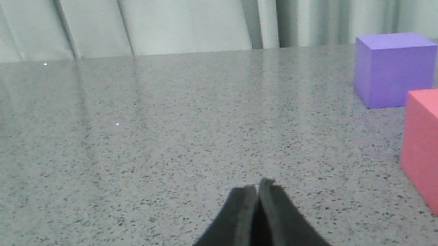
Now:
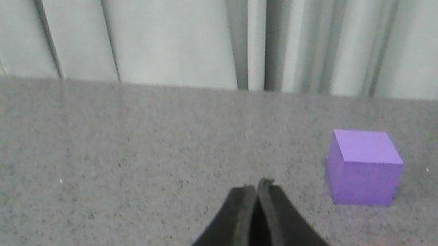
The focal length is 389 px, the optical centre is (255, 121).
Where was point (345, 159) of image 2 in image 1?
[372, 48]
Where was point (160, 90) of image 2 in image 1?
[175, 57]
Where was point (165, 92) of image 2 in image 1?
[179, 58]
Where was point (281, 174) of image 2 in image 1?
[305, 95]
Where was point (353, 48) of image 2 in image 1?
out of view
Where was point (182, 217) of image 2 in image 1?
[202, 130]
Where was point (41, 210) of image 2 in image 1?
[54, 138]
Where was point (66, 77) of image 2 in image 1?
[80, 56]
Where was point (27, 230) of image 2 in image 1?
[39, 151]
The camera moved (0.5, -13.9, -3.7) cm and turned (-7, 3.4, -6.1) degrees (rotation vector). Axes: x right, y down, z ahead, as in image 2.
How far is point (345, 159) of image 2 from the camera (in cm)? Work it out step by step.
Match in image 1: (372, 48)
Lens distortion: small
Without the rotation = (372, 48) rotated by (7, -3.4, 6.1) degrees = (360, 11)
Parallax in y = 11 − 159 = -148 px
Pixels from centre = 11 − 121 = -110 px
Depth = (focal length × move down − pixels from centre × move ahead) / parallax = (389 × (-13.9) − (-110) × (-3.7)) / (-148) = (-5407.1 − 407) / (-148) = -5814.1 / (-148) = 39.3 cm
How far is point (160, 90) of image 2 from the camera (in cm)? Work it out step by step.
Match in image 1: (175, 57)
Lens distortion: small
Without the rotation = (175, 57) rotated by (7, -3.4, 6.1) degrees = (158, -4)
Parallax in y = -4 − 90 = -94 px
Pixels from centre = -4 − 121 = -125 px
Depth = (focal length × move down − pixels from centre × move ahead) / parallax = (389 × (-13.9) − (-125) × (-3.7)) / (-94) = (-5407.1 − 462.5) / (-94) = -5869.6 / (-94) = 62.4 cm
